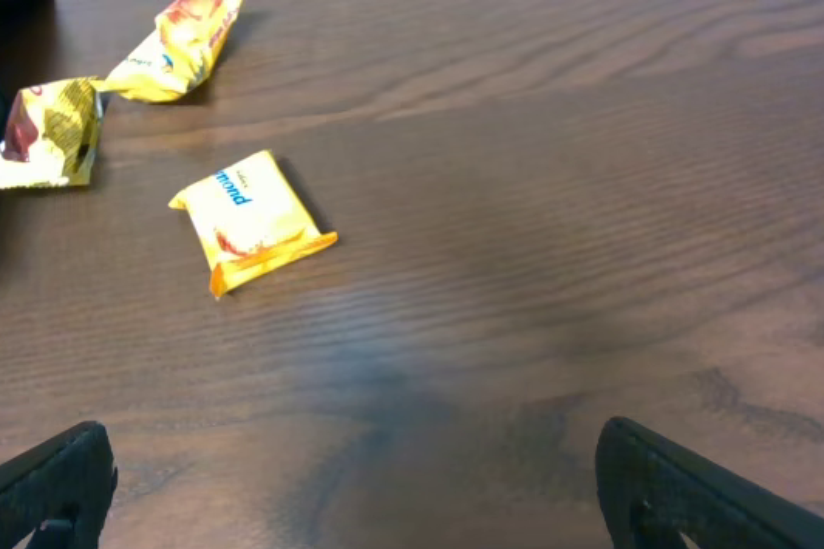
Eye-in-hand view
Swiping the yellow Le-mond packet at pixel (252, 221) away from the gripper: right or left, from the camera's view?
left
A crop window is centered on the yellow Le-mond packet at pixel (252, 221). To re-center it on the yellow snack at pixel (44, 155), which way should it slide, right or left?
left
